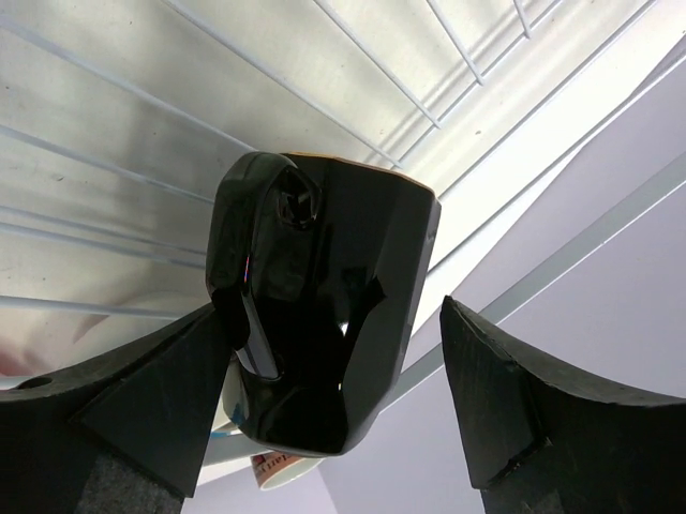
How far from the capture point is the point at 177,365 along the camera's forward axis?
0.328 feet

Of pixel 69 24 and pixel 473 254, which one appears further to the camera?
pixel 473 254

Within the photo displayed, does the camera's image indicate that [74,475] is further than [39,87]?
No

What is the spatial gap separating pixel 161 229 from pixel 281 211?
10.9cm

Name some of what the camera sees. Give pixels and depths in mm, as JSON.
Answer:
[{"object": "black mug", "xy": [322, 246], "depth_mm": 144}]

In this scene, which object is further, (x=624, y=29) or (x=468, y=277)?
(x=468, y=277)

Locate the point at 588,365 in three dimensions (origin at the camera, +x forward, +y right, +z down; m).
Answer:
(0.367, 0.209, 0.097)

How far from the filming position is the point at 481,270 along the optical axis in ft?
1.485

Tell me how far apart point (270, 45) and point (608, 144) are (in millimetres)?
304

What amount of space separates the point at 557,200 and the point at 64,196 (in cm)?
37.4

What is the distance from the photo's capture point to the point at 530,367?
0.274 feet

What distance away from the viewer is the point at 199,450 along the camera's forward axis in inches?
4.53

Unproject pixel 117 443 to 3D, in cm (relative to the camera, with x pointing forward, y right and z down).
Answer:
(7.6, -4.3, 3.4)

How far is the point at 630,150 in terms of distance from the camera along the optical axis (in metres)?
0.335

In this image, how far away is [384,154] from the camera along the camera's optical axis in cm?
25.1

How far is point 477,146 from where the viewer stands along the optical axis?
29.0 centimetres

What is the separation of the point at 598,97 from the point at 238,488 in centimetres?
70.5

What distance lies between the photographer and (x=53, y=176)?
0.170 metres
